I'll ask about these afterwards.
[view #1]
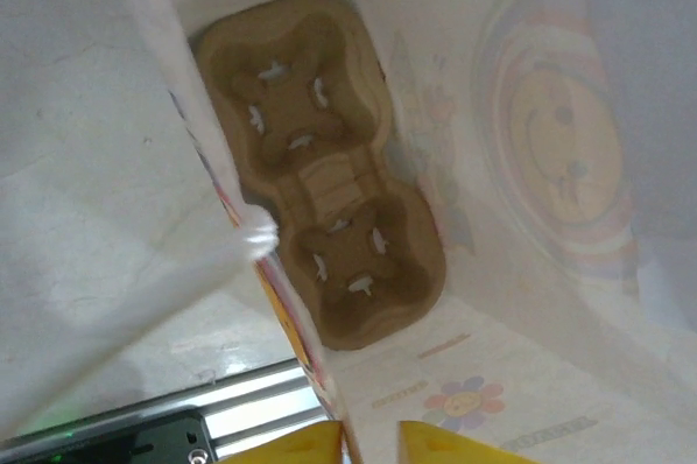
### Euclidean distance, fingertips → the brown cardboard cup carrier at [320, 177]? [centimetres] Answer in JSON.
{"result_cm": 21.5}

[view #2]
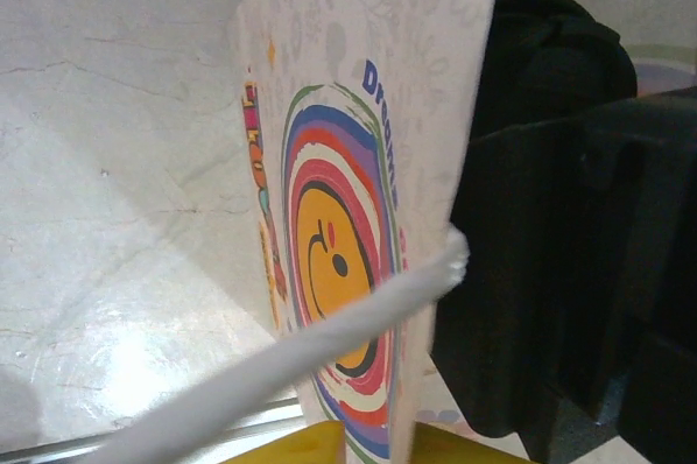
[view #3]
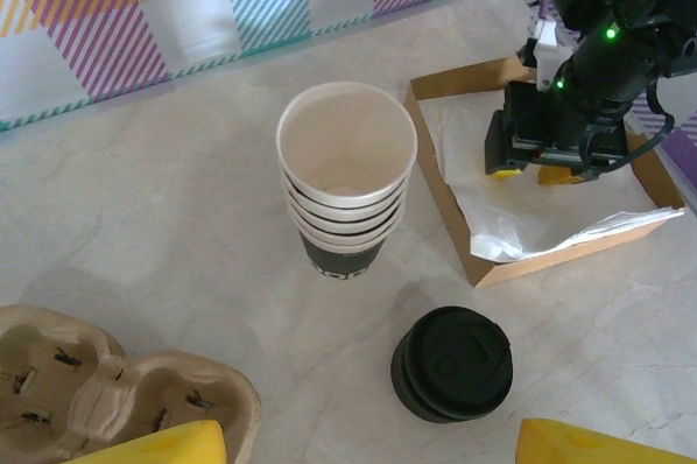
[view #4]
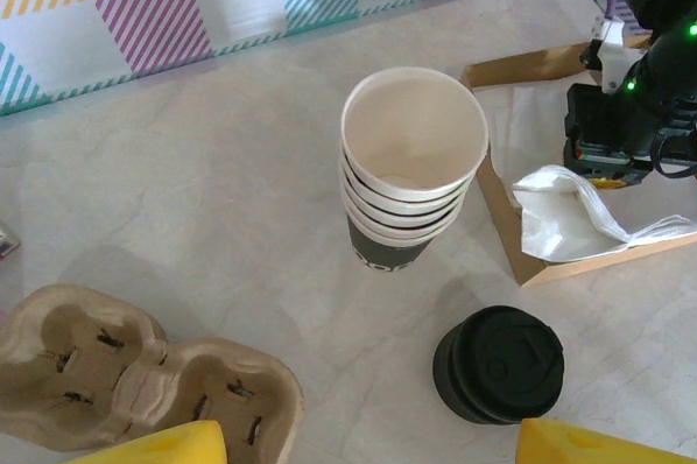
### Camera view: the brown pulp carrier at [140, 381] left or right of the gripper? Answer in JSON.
{"result": "left"}

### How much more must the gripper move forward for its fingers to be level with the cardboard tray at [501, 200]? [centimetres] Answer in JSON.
{"result_cm": 34.0}

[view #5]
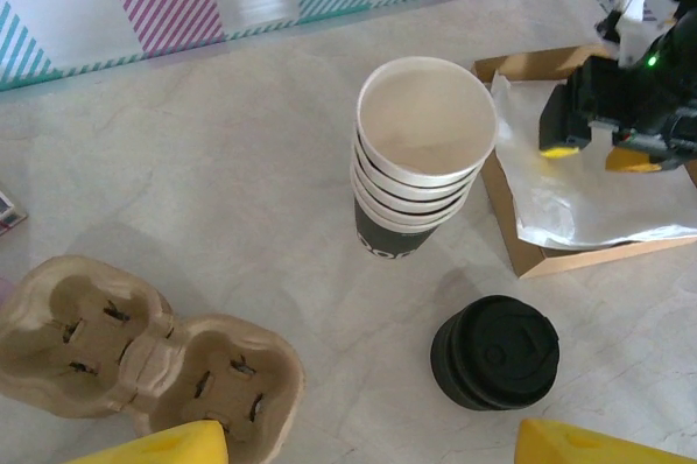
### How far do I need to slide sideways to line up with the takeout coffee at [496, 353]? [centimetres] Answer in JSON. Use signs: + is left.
{"left_cm": -9.7}

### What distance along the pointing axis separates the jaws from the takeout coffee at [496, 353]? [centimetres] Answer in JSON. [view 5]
{"result_cm": 21.4}

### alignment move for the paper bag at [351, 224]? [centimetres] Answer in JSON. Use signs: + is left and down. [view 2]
{"left_cm": 0.5, "down_cm": -3.0}

